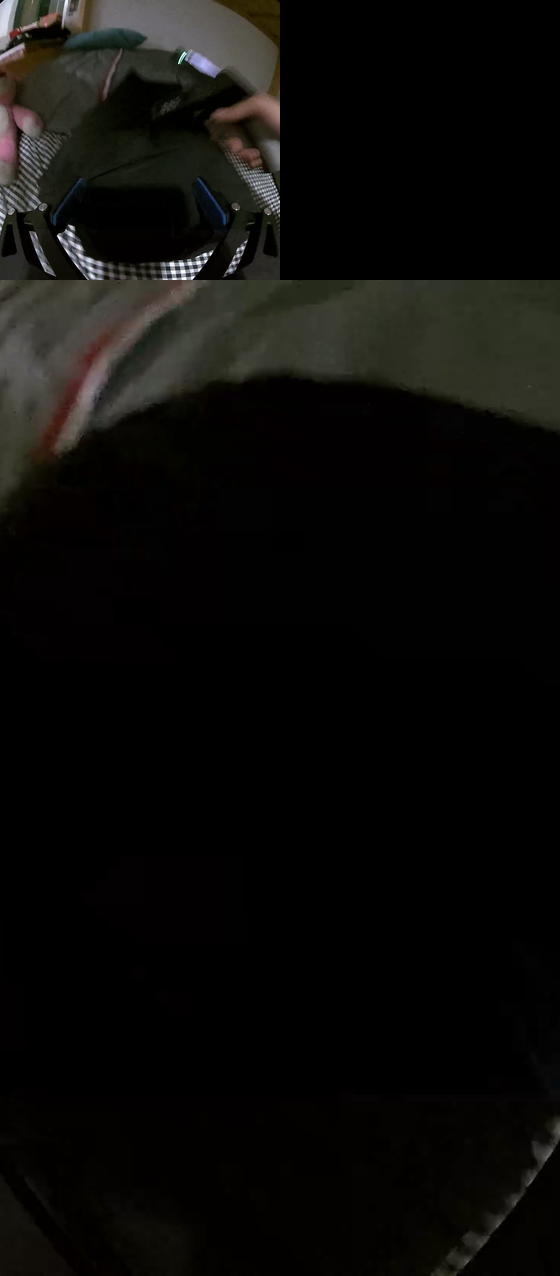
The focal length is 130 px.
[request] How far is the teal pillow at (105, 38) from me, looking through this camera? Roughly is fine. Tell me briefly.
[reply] The teal pillow at (105, 38) sits about 53 cm away.
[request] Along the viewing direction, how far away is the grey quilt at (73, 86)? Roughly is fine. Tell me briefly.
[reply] It's 35 cm away.
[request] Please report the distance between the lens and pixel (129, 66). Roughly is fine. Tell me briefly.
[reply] Roughly 46 cm from the viewpoint.
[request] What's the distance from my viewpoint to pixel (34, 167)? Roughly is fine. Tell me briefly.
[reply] Pixel (34, 167) sits about 22 cm away.
